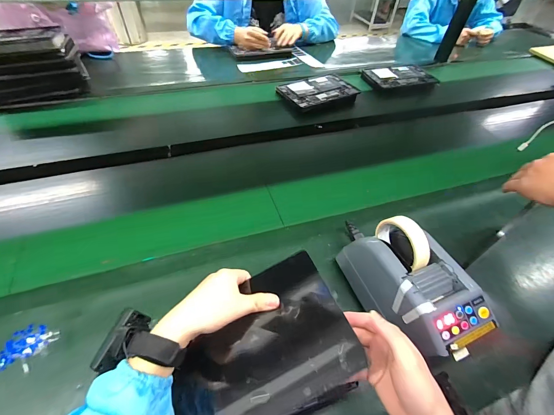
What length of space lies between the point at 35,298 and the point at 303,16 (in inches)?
58.06

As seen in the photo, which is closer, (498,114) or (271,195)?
(271,195)

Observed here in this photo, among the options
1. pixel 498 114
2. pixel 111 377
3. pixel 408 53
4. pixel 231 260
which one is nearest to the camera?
pixel 111 377

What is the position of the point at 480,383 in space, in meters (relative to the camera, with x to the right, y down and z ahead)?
(0.328, 0.284, 0.447)

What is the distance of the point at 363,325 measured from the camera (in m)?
0.353

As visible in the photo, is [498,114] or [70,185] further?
[498,114]

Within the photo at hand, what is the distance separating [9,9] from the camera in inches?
34.53

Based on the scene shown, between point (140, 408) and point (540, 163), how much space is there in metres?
0.639

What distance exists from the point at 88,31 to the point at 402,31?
1.545 metres

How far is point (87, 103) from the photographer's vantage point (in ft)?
2.911

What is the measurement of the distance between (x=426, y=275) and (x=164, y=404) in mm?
381

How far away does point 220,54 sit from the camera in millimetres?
1166

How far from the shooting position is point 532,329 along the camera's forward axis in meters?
0.529

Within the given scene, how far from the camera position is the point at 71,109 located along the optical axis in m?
0.860

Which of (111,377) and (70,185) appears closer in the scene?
(111,377)

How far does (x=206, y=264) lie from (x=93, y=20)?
106.9cm

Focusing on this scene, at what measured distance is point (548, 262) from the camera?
59.5 cm

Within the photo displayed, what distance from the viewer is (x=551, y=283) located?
0.568m

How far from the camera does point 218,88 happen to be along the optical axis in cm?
99.2

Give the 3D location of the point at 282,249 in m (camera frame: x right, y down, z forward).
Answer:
(0.010, 0.084, 0.557)

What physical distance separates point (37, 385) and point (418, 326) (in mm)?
547

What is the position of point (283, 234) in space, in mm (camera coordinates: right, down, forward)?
(13, 57, 581)

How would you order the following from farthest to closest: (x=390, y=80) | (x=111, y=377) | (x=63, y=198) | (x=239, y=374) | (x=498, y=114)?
(x=498, y=114) → (x=390, y=80) → (x=239, y=374) → (x=63, y=198) → (x=111, y=377)
